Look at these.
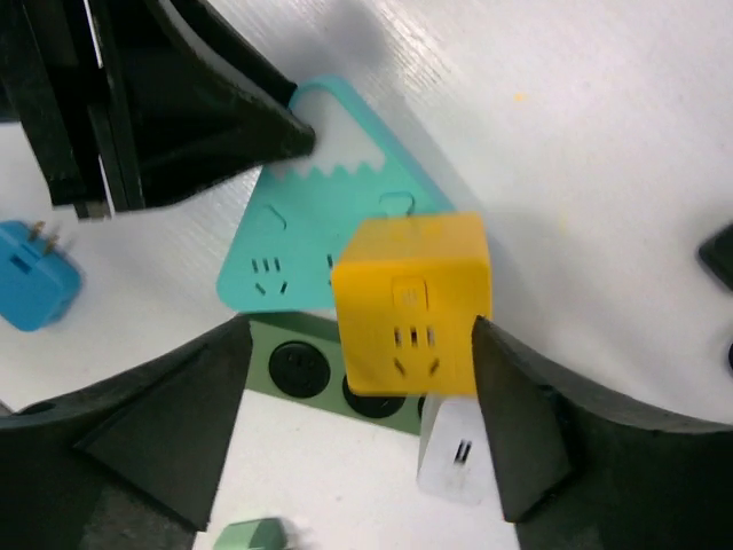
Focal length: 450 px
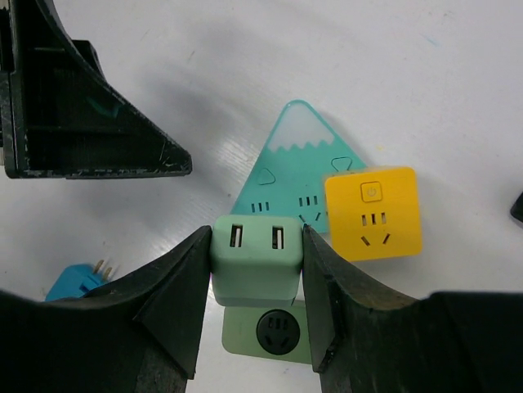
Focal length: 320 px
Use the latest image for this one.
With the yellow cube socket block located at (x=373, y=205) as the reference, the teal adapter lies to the left in the picture.
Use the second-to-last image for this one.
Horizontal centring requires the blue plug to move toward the right.
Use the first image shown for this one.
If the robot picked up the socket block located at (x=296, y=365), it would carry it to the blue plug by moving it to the left in the frame.
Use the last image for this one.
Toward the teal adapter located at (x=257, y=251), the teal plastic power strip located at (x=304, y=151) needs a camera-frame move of 3.5 cm to the left, 6.1 cm down and 14.1 cm back.
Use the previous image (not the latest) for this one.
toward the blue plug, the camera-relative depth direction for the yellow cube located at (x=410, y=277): farther
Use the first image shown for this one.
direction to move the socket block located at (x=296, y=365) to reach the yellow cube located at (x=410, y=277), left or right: right
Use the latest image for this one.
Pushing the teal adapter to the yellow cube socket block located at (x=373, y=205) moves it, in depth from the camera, farther
